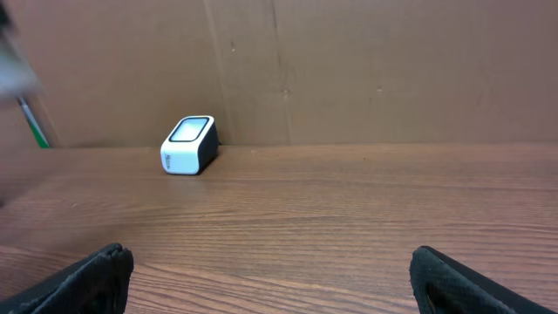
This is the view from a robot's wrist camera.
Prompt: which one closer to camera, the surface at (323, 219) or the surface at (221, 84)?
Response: the surface at (323, 219)

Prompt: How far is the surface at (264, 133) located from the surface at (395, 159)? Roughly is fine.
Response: 0.29 m

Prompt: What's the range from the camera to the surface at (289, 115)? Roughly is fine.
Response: 0.64 m

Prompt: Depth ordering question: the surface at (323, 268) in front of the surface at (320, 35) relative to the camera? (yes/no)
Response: yes

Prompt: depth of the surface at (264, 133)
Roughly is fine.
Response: 0.67 m

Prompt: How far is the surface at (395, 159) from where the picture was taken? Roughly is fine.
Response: 0.53 m

